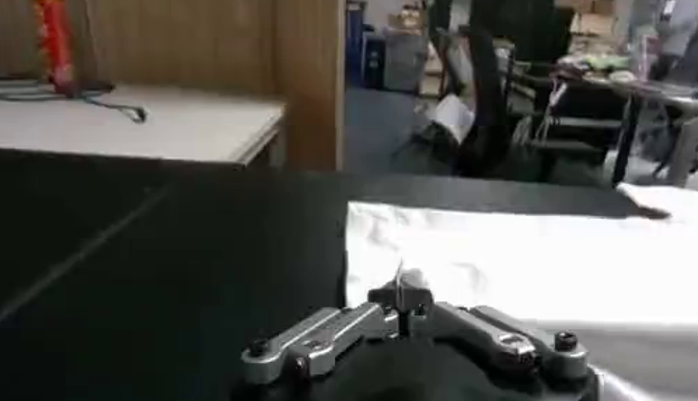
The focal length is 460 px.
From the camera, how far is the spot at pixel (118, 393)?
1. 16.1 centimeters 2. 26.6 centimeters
2
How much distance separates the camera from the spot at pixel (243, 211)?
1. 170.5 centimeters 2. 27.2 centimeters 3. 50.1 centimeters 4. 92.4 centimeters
3
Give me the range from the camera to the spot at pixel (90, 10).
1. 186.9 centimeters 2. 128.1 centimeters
2
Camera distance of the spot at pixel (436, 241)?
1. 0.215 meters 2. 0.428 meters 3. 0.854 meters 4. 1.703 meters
2
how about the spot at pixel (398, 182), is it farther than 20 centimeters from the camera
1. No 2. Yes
2
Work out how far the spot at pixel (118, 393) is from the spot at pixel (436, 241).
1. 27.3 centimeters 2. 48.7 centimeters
1
